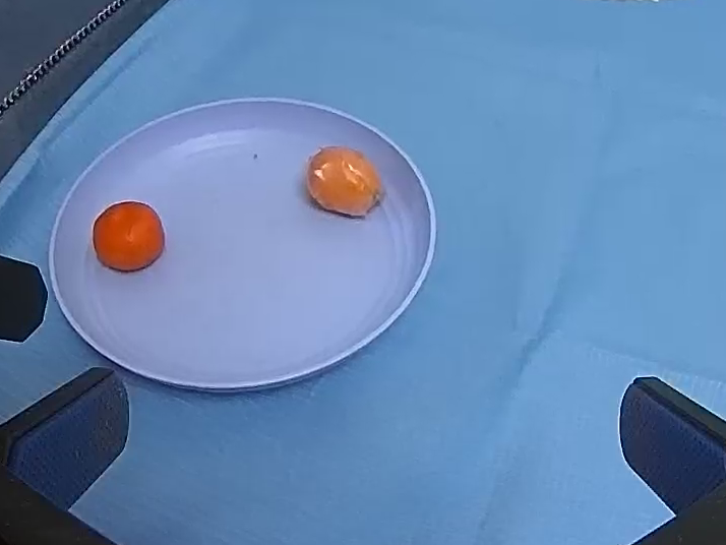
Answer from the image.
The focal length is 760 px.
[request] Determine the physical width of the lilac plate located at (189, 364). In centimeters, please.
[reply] About 19.7 cm.
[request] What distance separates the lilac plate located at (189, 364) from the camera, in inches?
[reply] About 13.5 in.
